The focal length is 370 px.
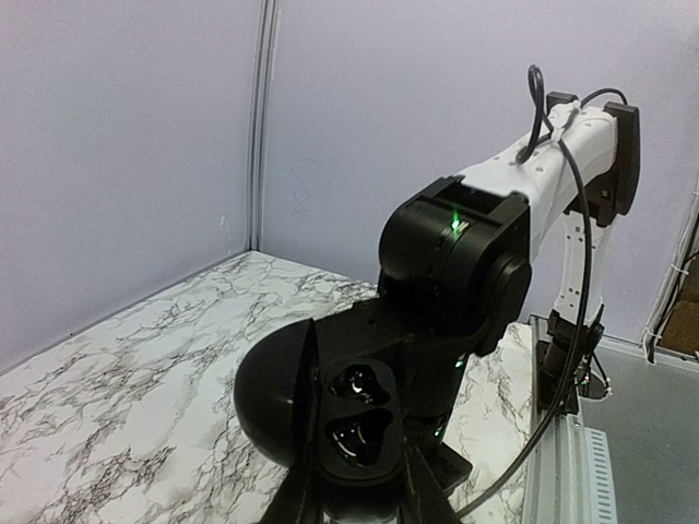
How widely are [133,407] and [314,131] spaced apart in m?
0.691

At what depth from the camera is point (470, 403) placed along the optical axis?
1.579ft

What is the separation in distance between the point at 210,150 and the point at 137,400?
1.859 feet

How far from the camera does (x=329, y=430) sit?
76 millimetres

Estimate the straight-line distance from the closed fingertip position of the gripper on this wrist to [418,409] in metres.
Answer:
0.129

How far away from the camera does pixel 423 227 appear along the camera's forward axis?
0.198 m

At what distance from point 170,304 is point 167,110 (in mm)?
381

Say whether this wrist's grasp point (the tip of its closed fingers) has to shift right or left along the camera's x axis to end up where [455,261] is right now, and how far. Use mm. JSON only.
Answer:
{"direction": "right", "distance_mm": 49}

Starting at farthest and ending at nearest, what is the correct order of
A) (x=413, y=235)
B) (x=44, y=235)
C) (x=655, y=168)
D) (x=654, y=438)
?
(x=655, y=168) > (x=44, y=235) > (x=654, y=438) > (x=413, y=235)

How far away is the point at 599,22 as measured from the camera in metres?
0.494

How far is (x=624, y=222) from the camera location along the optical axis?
60.0 centimetres

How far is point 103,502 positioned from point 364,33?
92.1 cm

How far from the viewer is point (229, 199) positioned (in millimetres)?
866

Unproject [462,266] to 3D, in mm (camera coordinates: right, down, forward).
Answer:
(52, -1, 177)

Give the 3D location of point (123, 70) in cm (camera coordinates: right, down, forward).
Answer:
(-41.0, -35.2, 49.7)

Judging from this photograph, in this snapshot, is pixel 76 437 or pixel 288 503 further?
pixel 76 437

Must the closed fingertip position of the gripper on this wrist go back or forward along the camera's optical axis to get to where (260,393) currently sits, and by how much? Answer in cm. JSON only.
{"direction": "back", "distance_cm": 1.8}

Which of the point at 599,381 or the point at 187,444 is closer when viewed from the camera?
the point at 187,444

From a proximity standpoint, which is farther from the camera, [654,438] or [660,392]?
[660,392]

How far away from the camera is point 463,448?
1.326 feet

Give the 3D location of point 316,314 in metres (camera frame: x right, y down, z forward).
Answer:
(-0.073, 0.083, 0.671)

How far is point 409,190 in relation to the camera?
2.562 feet

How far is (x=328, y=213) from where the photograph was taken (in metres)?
0.880

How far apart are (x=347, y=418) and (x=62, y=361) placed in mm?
588

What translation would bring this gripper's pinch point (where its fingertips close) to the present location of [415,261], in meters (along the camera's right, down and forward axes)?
(0.031, -0.058, 0.105)

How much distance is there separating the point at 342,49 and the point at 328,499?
2.825 feet

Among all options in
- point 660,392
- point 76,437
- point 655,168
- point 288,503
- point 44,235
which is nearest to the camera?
point 288,503
